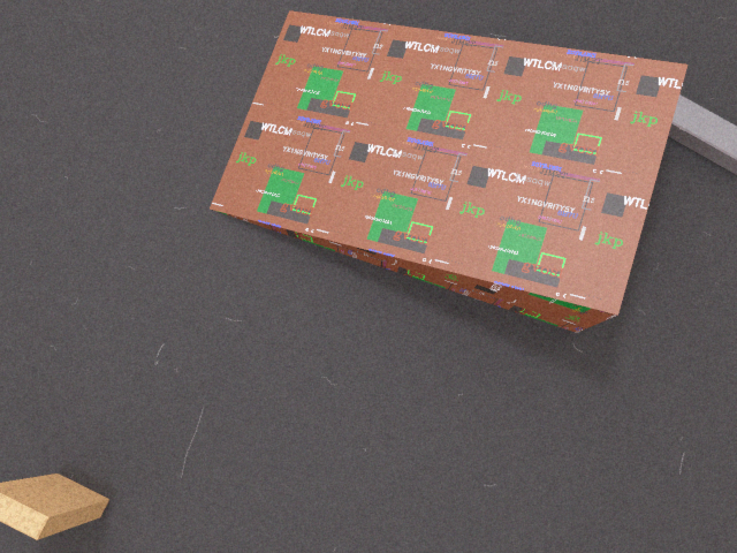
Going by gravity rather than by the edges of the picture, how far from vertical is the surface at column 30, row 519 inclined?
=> 89°.
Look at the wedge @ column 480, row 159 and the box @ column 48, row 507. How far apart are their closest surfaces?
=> 14.9 cm.
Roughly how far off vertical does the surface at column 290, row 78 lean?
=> 73°.
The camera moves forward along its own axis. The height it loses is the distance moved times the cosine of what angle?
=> 11°.
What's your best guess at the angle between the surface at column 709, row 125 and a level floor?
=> 0°.
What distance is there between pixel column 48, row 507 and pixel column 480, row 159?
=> 24.0 cm.
